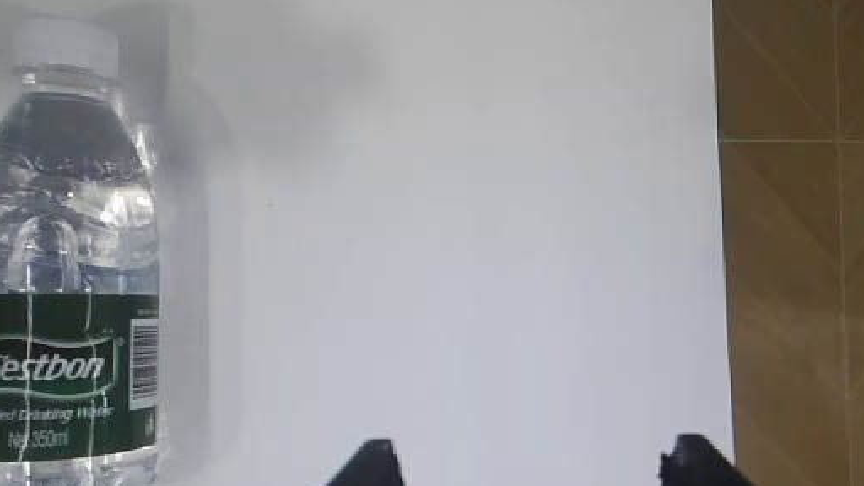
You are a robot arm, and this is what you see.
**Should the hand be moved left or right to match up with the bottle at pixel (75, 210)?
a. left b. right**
a.

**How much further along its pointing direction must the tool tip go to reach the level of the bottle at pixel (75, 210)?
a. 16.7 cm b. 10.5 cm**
a.

